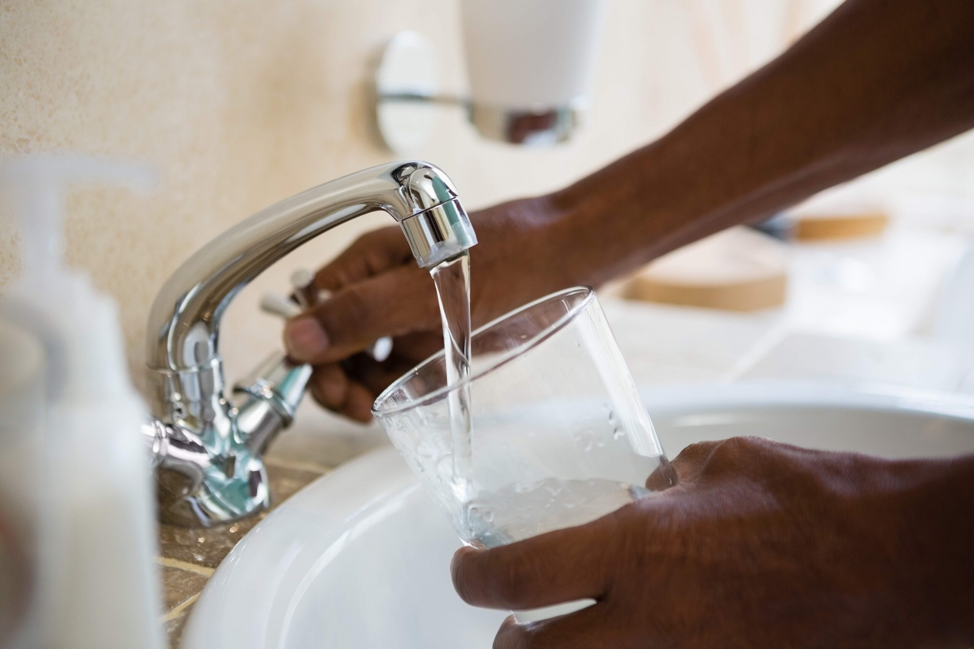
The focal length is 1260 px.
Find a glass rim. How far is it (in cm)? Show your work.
Location: (495, 362)
Endpoints: (372, 414), (594, 292)
Span in the image = sqrt((594 - 372)**2 + (414 - 292)**2) = 253 px
True span ~ 7.6 cm
Distance from the camera = focal length * true span / span in the image = 1260 * 7.6 / 253 = 37.8 cm
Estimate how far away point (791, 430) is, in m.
0.565
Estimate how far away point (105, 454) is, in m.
0.306
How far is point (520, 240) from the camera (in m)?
0.543
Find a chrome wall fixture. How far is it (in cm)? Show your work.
Location: (426, 102)
Endpoints: (373, 83), (576, 127)
Span in the image = sqrt((576 - 373)**2 + (127 - 83)**2) = 208 px
True span ~ 11.0 cm
Distance from the camera = focal length * true span / span in the image = 1260 * 11.0 / 208 = 66.6 cm
